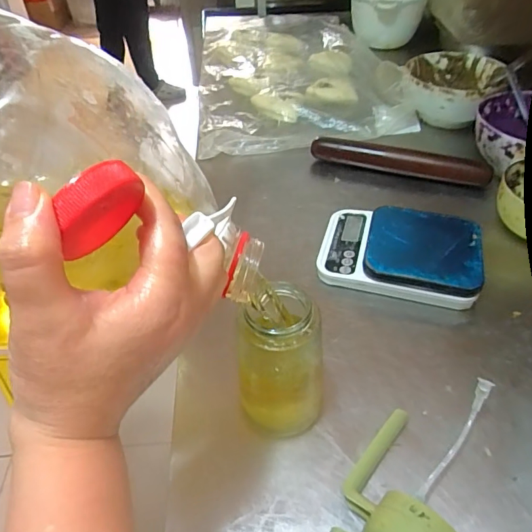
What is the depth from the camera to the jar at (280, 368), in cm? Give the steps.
Edge pixels: (280, 282), (280, 437)
Physical size across the view: about 12.8 cm
Size in pixels = 437 - 282 = 155 px
Focal length: about 440 px
Distance from the camera = focal length * physical size / size in pixels = 440 * 12.8 / 155 = 36.3 cm
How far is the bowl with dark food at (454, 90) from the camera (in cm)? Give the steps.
Edge pixels: (405, 88), (505, 87)
Physical size across the view: about 18.2 cm
Size in pixels = sqrt((505 - 405)^2 + (88 - 87)^2) = 100 px
Distance from the camera = focal length * physical size / size in pixels = 440 * 18.2 / 100 = 80.1 cm
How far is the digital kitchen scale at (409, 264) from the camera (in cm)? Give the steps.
Edge pixels: (322, 239), (483, 271)
Physical size across the view: about 20.2 cm
Size in pixels = sqrt((483 - 322)^2 + (271 - 239)^2) = 164 px
Distance from the camera = focal length * physical size / size in pixels = 440 * 20.2 / 164 = 54.2 cm
